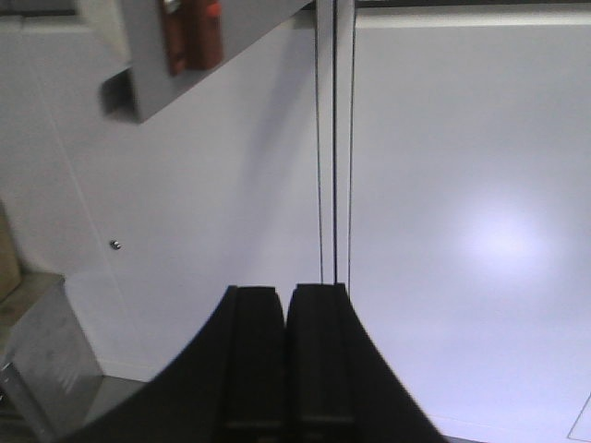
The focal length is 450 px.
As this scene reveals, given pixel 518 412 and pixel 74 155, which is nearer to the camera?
pixel 74 155

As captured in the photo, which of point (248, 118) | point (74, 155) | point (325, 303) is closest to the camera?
point (325, 303)

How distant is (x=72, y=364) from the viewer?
95.1cm

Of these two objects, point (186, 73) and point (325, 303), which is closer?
point (325, 303)

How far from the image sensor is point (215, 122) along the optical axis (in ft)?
2.15

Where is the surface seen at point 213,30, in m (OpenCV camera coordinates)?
(-0.031, -0.073, 0.198)

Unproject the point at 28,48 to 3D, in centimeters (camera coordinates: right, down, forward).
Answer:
(-36.6, -21.8, 65.6)

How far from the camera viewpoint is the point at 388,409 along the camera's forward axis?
7.2 cm

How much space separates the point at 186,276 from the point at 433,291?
445 millimetres

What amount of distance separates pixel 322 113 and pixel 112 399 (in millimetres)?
808

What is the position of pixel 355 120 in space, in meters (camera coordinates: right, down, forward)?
(0.096, -0.108, 0.612)

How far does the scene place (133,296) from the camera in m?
0.92

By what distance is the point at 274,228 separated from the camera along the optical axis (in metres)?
0.75

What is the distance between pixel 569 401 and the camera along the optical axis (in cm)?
82.6

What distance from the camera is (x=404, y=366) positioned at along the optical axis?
87.5 centimetres

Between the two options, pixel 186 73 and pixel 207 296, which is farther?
pixel 207 296

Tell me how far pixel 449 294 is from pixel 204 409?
2.493 feet

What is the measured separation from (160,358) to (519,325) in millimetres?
721

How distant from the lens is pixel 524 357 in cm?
79.5

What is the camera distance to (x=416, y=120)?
1.941 feet

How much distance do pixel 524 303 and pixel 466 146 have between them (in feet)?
1.02

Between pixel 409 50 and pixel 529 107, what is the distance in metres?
0.16

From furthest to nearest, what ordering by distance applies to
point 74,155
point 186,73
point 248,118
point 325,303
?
point 74,155 > point 248,118 > point 186,73 > point 325,303
